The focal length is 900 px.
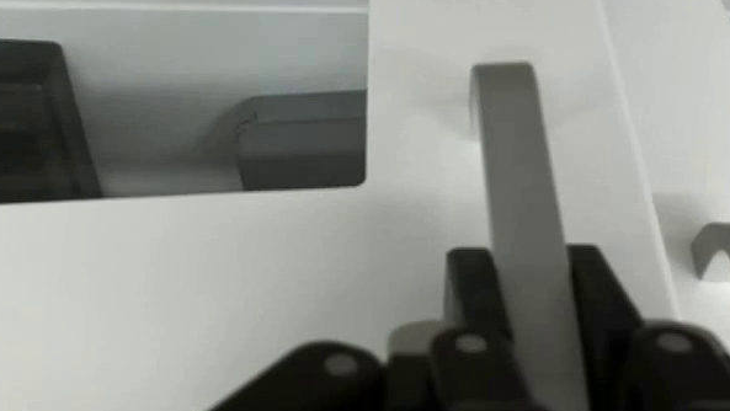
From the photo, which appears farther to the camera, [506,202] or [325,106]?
[325,106]

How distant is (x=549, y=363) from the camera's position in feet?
0.480

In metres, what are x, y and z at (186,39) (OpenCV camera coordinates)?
(-0.087, -0.081, 0.442)

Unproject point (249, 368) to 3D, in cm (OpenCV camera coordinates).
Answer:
(-2.3, 3.2, 17.6)

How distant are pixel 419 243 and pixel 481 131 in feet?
0.090

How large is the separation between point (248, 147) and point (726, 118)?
0.231 meters

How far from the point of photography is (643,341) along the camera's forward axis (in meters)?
0.130

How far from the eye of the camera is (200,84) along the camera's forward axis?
463mm

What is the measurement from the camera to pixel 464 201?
0.195 m

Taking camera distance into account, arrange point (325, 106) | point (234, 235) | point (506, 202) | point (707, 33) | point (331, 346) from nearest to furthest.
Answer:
point (331, 346), point (506, 202), point (234, 235), point (707, 33), point (325, 106)

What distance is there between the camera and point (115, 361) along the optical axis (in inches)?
6.98

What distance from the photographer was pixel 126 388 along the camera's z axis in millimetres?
174

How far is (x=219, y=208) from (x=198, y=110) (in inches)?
11.41

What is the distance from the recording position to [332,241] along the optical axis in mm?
190

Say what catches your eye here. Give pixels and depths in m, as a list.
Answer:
- handle [513, 153]: 0.174 m

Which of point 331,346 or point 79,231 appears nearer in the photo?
point 331,346

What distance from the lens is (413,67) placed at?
216mm

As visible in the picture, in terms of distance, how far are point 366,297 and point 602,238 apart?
0.052 metres
